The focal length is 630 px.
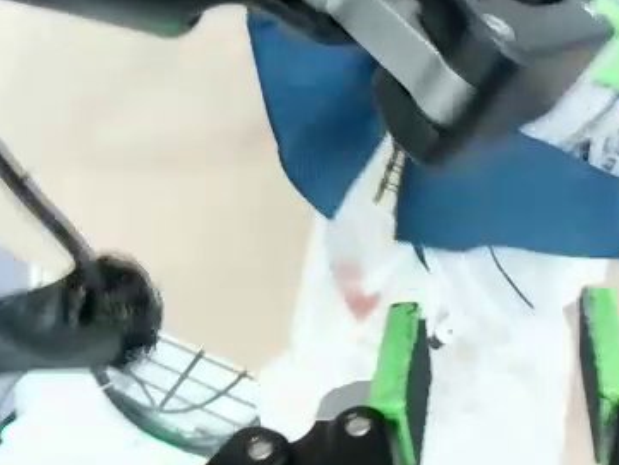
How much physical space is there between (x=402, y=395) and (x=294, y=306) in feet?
0.945

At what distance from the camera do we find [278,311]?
0.400 m

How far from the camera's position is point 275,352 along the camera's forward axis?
406 millimetres

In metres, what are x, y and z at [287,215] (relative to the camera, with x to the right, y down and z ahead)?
(-0.014, -0.011, 0.393)

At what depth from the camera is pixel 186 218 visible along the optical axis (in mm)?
407

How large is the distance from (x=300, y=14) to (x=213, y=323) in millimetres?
324

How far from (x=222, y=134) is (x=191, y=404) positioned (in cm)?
32.0

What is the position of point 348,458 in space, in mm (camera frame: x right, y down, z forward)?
(6, 36, 95)

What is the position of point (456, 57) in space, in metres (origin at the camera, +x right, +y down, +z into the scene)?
(0.024, -0.029, 0.098)

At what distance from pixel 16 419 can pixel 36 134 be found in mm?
315

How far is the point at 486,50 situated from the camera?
94mm

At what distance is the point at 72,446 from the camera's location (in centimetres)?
55.6

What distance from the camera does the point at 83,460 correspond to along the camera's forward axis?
1.817ft

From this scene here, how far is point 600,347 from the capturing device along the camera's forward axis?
4.29 inches

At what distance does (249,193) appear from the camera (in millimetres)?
397

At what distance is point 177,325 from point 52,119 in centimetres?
17.3

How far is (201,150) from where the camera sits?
398 mm
